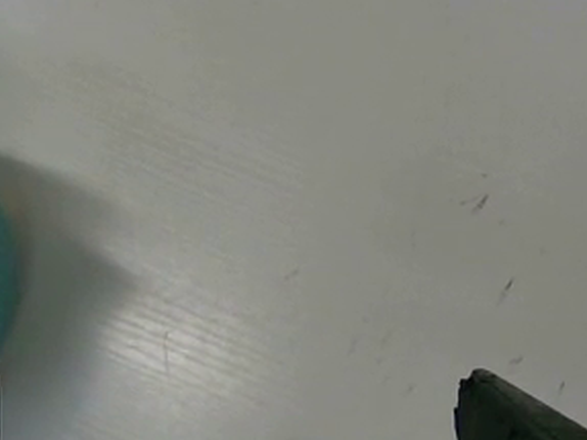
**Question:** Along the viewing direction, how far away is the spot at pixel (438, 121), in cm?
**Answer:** Looks like 34.7 centimeters.

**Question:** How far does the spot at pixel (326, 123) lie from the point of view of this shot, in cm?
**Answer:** It's roughly 35.1 centimeters from the lens.

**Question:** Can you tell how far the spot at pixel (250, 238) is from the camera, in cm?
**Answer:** Somewhere near 34.2 centimeters.

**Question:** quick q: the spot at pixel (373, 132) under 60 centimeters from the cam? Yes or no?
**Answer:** yes

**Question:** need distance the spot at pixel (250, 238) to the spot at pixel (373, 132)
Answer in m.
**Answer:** The distance is about 0.069 meters.

